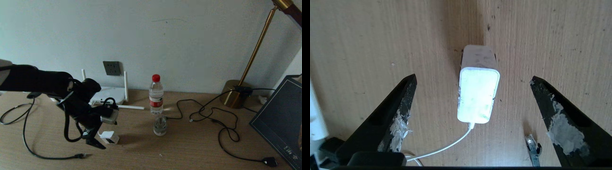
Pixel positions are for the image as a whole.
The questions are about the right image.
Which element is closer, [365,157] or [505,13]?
[365,157]

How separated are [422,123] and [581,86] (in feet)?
0.623

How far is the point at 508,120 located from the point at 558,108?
3.97 inches

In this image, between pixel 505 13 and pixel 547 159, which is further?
pixel 547 159

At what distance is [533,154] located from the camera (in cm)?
18.2

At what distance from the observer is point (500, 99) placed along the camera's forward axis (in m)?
0.176

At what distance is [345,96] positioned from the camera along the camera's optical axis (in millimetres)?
185

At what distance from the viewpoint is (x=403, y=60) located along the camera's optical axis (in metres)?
0.168

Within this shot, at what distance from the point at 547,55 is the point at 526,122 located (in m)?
0.080

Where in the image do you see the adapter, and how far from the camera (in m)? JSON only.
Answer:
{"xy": [478, 96], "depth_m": 0.110}

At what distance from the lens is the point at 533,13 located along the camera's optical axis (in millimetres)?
149

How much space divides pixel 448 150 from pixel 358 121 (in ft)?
0.398

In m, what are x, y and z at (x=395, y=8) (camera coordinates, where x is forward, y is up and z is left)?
(0.153, 0.079, 0.066)

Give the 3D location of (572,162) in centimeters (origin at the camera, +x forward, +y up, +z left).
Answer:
(7.2, -3.6, -5.3)

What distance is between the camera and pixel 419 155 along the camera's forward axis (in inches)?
8.01

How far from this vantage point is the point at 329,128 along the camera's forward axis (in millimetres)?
198

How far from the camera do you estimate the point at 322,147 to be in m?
0.192

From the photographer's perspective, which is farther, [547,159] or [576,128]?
[547,159]
